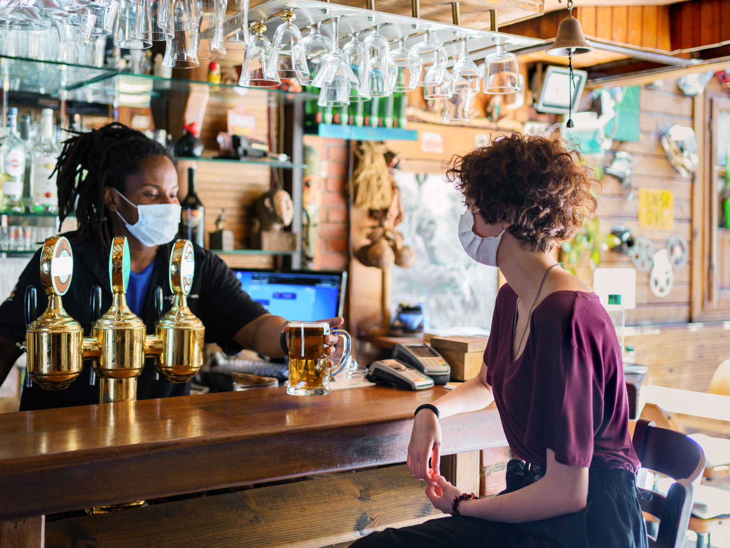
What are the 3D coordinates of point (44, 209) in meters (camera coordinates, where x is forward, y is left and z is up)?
(2.74, 1.23, 0.25)

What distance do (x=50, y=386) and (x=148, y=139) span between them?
112 centimetres

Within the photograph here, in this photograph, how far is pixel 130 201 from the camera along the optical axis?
208 cm

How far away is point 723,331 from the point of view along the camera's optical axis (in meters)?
5.46

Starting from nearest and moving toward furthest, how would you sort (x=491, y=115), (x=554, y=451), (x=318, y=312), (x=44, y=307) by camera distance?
(x=554, y=451) → (x=44, y=307) → (x=318, y=312) → (x=491, y=115)

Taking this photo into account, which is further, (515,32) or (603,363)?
(515,32)

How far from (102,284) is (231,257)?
4.33ft

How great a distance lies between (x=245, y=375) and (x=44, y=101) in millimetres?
1592

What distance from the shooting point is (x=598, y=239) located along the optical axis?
15.8ft

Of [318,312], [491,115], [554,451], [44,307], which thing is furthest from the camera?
[491,115]

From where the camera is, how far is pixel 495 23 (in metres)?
1.93

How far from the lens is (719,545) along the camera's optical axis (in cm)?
365

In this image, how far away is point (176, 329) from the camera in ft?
4.86

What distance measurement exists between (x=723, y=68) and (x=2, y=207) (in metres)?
3.73

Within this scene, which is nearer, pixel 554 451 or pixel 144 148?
pixel 554 451

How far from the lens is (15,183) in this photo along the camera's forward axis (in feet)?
8.82

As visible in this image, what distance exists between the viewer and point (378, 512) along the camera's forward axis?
5.62 ft

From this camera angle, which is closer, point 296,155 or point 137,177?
point 137,177

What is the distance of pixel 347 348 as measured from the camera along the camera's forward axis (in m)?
1.71

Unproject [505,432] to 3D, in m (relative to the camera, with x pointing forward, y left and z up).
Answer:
(1.49, -0.29, -0.32)

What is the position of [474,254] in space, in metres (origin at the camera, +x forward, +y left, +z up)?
(1.59, -0.24, 0.04)

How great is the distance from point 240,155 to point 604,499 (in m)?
2.34

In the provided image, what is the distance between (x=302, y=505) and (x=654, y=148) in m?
4.39
